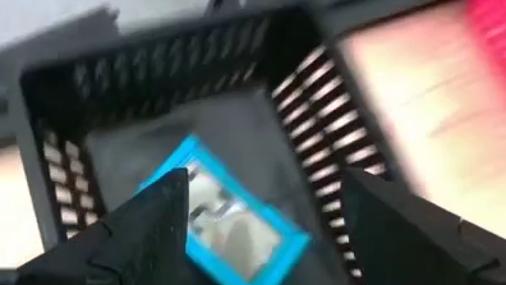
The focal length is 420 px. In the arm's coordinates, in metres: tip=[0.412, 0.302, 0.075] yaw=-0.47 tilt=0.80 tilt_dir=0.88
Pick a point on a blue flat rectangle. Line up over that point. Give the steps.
Blue flat rectangle: at (228, 226)
Spot straight below the gripper: (222, 215)
Error right in the picture ~ 0.002 m
Error up in the picture ~ -0.004 m
Picture right, in the arm's axes = (cos(yaw), sin(yaw)) = (cos(-0.47), sin(-0.47)) = (0.892, -0.453)
Picture up, in the arm's axes = (-sin(yaw), cos(yaw)) = (0.453, 0.892)
Move = error right * picture right + error up * picture up = 0.002 * (0.892, -0.453) + (-0.004) * (0.453, 0.892) = (0.000, -0.004) m
New position = tip + move = (0.412, 0.302) + (0.000, -0.004) = (0.412, 0.298) m
Length of the move = sqrt(0.000**2 + (-0.004)**2) = 0.004 m
Lined up to begin with (within 0.02 m)? 0.004 < 0.02, so yes
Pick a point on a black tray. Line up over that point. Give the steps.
Black tray: at (68, 84)
Spot straight below the gripper: (222, 215)
Error right in the picture ~ -0.057 m
Error up in the picture ~ 0.036 m
Picture right, in the arm's axes = (cos(yaw), sin(yaw)) = (cos(-0.47), sin(-0.47)) = (0.892, -0.453)
Picture up, in the arm's axes = (-sin(yaw), cos(yaw)) = (0.453, 0.892)
Move = error right * picture right + error up * picture up = -0.057 * (0.892, -0.453) + 0.036 * (0.453, 0.892) = (-0.035, 0.058) m
New position = tip + move = (0.412, 0.302) + (-0.035, 0.058) = (0.377, 0.360) m
Length of the move = sqrt((-0.035)**2 + 0.058**2) = 0.068 m
Lined up to begin with (within 0.02 m)? 0.068 >= 0.02, so no
